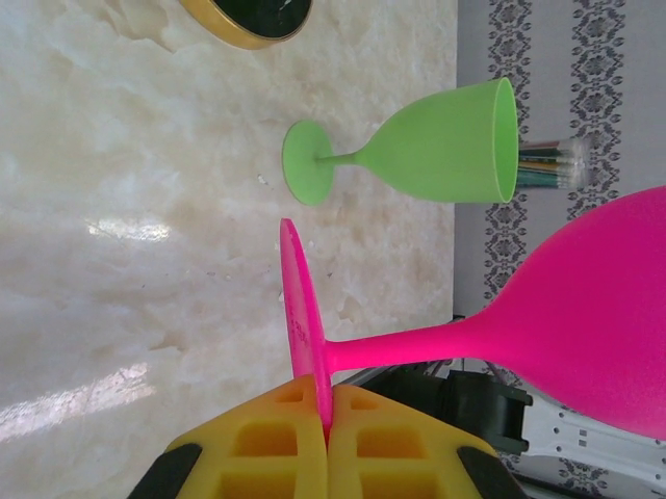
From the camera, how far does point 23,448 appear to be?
19.1cm

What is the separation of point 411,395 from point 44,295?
39.9 cm

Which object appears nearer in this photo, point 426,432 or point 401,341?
point 426,432

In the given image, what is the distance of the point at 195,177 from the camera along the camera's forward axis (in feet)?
0.877

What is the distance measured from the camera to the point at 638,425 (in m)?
0.101

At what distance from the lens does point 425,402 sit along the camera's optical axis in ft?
1.543

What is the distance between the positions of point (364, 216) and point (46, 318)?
321 mm

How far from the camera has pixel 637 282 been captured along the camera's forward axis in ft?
0.318

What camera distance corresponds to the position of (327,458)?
0.062 metres

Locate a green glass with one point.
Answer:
(441, 146)

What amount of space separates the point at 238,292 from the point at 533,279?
22.6cm

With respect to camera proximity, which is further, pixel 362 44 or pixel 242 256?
pixel 362 44

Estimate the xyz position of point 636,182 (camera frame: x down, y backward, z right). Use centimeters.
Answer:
(-10.9, -62.3, 47.8)

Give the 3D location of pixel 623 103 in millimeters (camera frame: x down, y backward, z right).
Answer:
(-233, -631, 464)

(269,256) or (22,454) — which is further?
(269,256)

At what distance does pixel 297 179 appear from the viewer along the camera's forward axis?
0.351 metres

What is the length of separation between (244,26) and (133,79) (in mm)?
86

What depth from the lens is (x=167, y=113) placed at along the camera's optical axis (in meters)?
0.248
